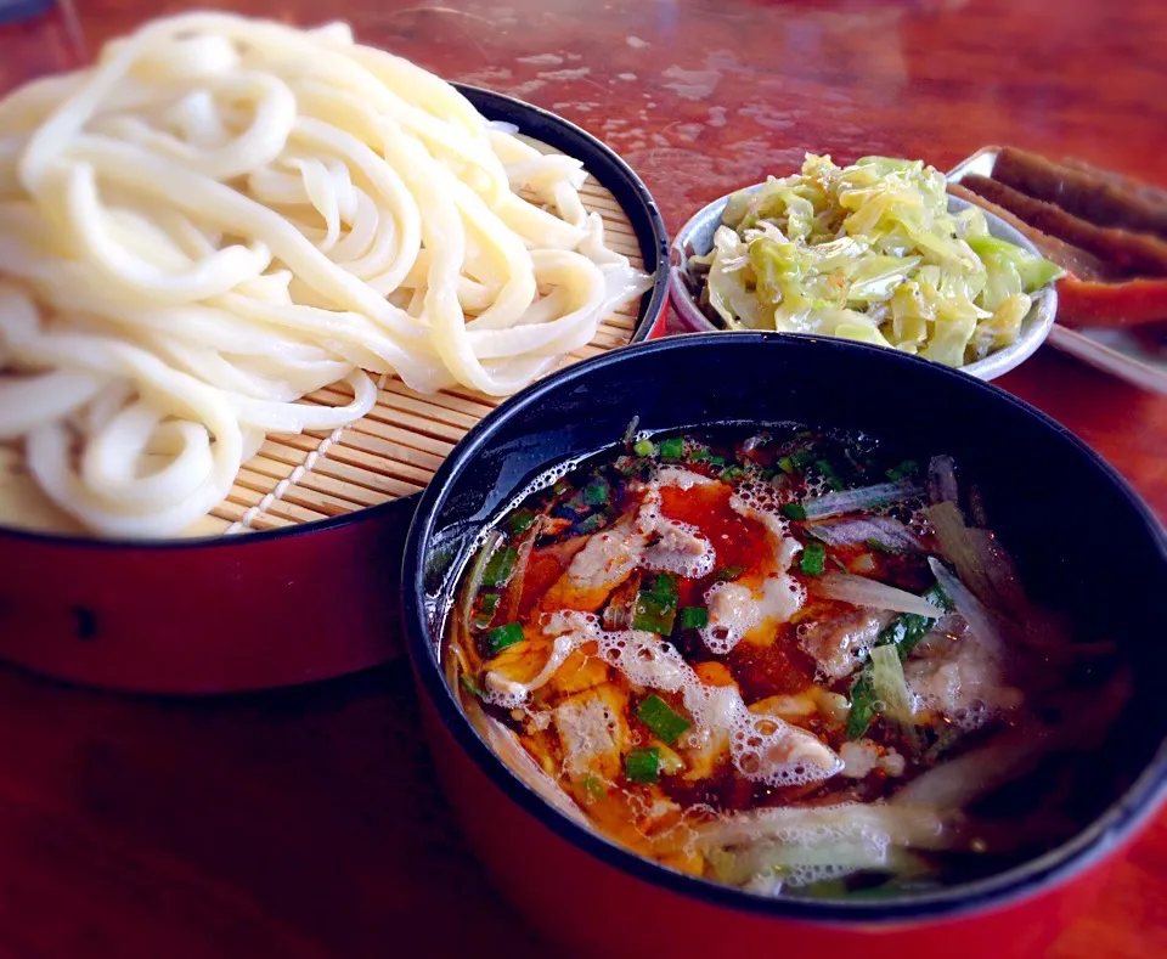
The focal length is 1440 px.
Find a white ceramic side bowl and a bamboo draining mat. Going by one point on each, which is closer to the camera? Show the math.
White ceramic side bowl: pixel (979, 370), depth ≈ 36.6 cm
Bamboo draining mat: pixel (390, 432), depth ≈ 31.7 cm
Depths: 31.7 < 36.6
Answer: bamboo draining mat
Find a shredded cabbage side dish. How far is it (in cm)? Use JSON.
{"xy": [868, 263], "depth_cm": 39.6}
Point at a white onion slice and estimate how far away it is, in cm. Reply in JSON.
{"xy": [873, 594], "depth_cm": 28.3}
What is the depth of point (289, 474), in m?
0.304
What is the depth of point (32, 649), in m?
0.296
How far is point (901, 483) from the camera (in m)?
0.301
